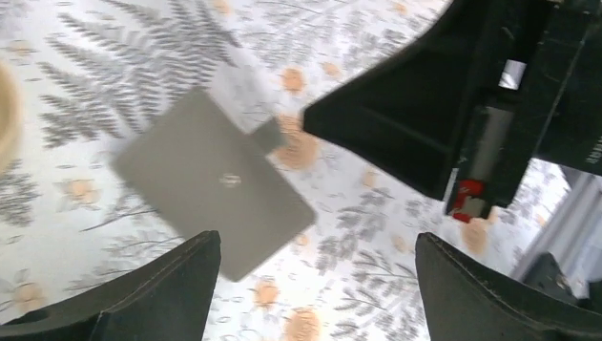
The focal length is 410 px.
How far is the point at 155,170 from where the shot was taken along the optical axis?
10.34 inches

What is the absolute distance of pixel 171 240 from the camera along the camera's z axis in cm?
26.1

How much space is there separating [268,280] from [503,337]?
0.223 meters

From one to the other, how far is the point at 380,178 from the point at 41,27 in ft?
0.884

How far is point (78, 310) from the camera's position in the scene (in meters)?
0.079

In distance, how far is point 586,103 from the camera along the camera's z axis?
0.123m

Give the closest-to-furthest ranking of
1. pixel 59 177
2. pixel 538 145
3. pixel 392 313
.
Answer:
pixel 538 145 → pixel 59 177 → pixel 392 313

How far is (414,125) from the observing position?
0.548 ft

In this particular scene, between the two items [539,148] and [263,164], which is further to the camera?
[263,164]

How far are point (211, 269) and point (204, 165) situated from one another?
0.469 feet

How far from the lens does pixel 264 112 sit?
12.79 inches

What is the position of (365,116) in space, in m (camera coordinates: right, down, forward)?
(0.029, -0.024, 0.182)

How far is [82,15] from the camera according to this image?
0.901ft

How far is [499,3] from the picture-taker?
12.3 cm

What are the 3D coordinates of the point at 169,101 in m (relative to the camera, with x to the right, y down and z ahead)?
(-0.089, -0.047, 0.287)

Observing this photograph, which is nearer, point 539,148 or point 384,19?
point 539,148

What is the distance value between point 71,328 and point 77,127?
21.7 centimetres

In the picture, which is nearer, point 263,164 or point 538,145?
point 538,145

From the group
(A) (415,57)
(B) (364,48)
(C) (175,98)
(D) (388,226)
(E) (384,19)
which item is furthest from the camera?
(E) (384,19)

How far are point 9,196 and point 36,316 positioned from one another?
183mm

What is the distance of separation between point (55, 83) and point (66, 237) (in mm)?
93

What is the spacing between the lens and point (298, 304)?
0.955 feet

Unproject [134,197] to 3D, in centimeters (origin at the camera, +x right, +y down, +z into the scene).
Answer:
(-10.2, 1.7, 25.7)
